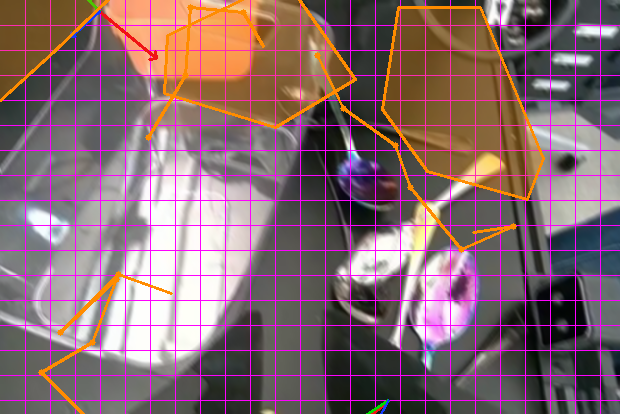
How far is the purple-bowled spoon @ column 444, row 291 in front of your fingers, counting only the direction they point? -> 18.2 cm.
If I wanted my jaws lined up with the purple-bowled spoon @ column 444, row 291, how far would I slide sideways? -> Right 12.4 cm.
